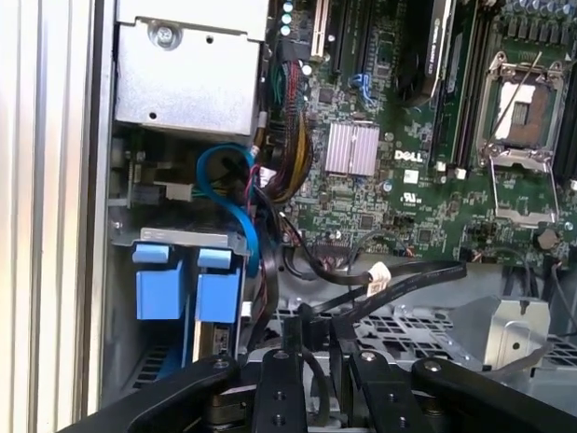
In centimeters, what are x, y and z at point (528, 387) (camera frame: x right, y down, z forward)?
(18.7, 13.3, 28.4)

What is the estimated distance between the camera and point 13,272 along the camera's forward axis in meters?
0.163

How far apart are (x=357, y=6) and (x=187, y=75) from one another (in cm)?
20.3

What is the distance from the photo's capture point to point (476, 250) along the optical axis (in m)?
0.346

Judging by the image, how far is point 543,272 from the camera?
36.0cm

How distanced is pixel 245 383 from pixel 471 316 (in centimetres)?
25.2

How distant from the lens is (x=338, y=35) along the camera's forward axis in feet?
0.986

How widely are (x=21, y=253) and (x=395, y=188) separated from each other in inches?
10.95

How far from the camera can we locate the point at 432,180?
33.5 centimetres

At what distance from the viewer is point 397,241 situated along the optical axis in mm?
340

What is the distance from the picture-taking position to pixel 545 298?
364mm

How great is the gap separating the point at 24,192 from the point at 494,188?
0.334 metres

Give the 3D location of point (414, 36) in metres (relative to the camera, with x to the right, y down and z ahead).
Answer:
(0.094, -0.135, 0.275)

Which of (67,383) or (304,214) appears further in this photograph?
(304,214)

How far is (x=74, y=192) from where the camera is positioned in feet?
0.532

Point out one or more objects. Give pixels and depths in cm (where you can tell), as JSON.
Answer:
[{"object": "white label", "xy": [375, 270], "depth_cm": 21.7}, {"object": "flat black wire", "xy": [418, 281]}]

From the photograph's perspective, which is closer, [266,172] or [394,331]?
[266,172]

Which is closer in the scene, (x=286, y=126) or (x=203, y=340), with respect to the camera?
(x=203, y=340)
